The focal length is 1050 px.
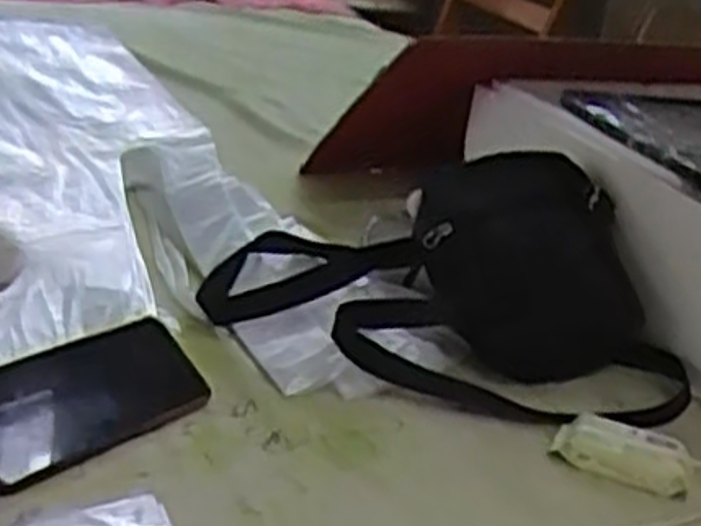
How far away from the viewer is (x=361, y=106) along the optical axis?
1.042 meters

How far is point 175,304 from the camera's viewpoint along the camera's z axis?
34.31 inches

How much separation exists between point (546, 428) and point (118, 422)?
0.986 ft

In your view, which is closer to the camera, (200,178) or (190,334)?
(190,334)

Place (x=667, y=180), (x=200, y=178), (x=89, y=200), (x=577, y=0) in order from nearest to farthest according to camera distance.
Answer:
1. (x=667, y=180)
2. (x=89, y=200)
3. (x=200, y=178)
4. (x=577, y=0)

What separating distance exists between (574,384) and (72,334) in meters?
0.378

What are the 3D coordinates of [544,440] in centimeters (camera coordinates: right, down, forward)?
(13.8, 12.6, 74.0)

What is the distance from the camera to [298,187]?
116.3 cm

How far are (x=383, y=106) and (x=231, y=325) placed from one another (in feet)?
1.089

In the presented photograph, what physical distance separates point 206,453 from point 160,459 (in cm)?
2.9

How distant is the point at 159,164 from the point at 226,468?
426mm

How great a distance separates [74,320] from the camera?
2.511ft

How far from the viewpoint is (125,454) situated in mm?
668

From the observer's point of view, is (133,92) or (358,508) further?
(133,92)

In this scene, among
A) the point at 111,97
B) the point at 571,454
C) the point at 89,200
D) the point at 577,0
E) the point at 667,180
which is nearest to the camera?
the point at 571,454

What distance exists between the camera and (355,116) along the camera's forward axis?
42.02 inches

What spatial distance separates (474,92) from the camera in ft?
3.429

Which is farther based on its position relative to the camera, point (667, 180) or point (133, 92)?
point (133, 92)

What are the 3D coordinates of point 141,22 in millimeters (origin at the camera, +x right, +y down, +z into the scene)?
(-288, -333, 1456)

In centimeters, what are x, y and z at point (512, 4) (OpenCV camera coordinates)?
(34.4, -55.1, 220.9)

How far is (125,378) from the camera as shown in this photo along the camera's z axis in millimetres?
724

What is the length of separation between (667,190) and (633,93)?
0.663ft

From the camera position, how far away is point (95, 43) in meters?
1.289
